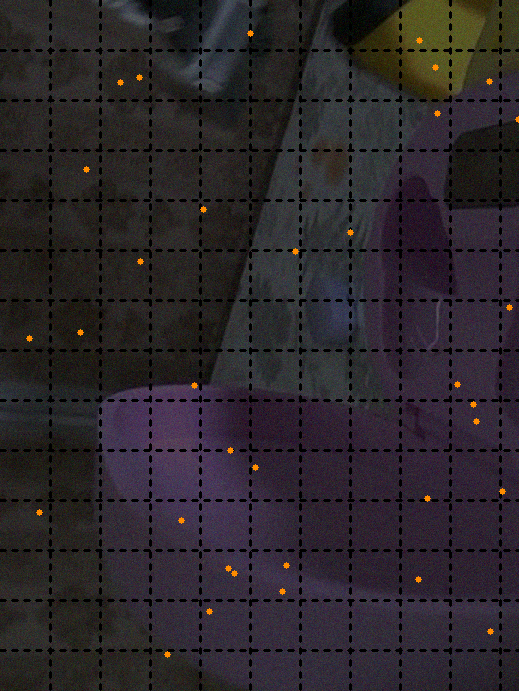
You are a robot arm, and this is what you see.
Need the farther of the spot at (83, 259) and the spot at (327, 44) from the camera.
spot at (83, 259)
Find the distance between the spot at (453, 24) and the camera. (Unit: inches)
10.3
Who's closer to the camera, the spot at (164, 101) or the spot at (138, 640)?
spot at (138, 640)
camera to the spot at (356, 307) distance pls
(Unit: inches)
22.5
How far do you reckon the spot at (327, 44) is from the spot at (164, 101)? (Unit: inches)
7.3
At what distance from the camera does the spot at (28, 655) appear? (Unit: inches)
23.6
